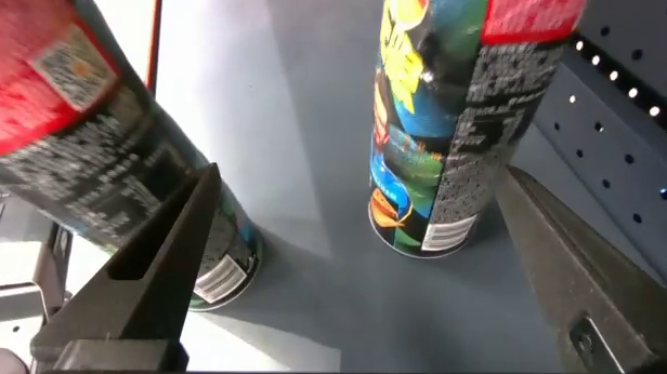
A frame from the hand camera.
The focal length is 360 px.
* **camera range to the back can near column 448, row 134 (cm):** 12
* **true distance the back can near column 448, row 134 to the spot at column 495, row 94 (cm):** 2
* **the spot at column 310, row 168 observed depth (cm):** 26
